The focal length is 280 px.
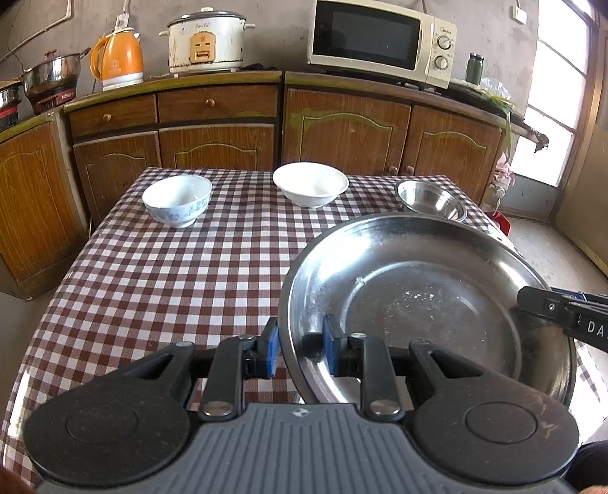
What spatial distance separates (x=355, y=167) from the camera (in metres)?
0.835

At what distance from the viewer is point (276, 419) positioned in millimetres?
57

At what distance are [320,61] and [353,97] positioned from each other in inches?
6.25

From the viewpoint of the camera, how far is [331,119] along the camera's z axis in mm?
741

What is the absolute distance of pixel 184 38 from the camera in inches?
24.82

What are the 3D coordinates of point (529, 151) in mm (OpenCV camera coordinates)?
(1603, -754, 1404)

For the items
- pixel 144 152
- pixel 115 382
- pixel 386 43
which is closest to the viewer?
pixel 115 382

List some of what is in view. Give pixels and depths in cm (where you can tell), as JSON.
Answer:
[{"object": "plain white bowl", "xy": [311, 182], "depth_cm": 60.4}, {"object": "microwave", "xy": [380, 39], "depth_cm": 63.9}, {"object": "checked tablecloth", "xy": [171, 273], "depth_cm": 39.1}, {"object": "rice cooker", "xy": [207, 41], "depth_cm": 65.0}, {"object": "blue-patterned white bowl", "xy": [176, 200]}, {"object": "orange kettle", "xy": [118, 60], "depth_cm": 63.3}]

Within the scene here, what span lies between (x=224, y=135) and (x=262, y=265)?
1.762 ft

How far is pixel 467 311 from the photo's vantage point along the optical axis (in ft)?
0.596

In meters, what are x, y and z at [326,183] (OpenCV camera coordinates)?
(0.051, -0.161, 0.595)

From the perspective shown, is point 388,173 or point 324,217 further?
point 388,173

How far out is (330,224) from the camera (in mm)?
524

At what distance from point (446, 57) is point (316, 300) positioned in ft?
3.070

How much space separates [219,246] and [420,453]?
0.438 metres

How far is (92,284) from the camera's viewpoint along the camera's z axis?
0.343 meters

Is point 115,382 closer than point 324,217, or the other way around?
point 115,382

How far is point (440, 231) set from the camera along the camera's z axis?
212mm
